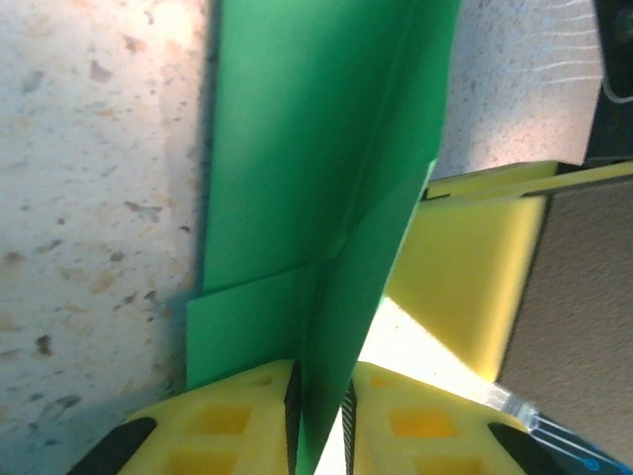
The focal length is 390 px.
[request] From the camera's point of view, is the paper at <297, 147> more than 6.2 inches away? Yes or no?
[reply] No
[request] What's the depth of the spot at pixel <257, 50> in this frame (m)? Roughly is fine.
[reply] 0.07
